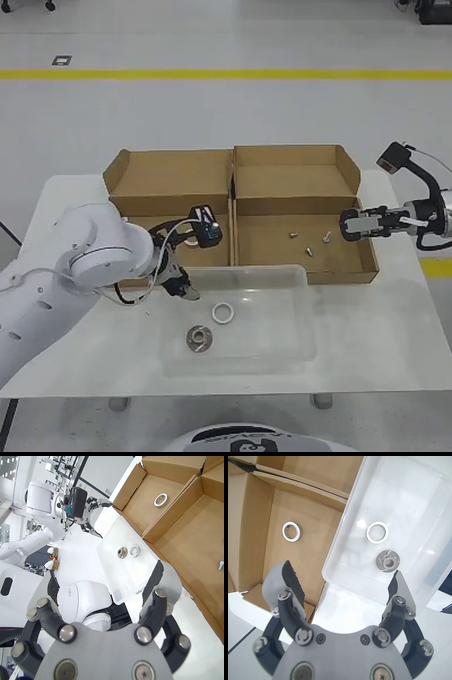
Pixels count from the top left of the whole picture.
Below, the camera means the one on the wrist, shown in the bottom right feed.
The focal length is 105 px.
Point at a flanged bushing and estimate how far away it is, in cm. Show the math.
Position in the image: (388, 561)
Endpoints: (382, 550), (392, 571)
Size in the image = √((392 - 382)² + (571 - 550)²) = 23 px
Real size ≈ 5.4 cm
Depth = focal length × real size / size in the image = 105 × 5.4 / 23 = 24.7 cm
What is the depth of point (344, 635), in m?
0.060
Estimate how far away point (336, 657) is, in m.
0.051
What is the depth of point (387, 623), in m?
0.068
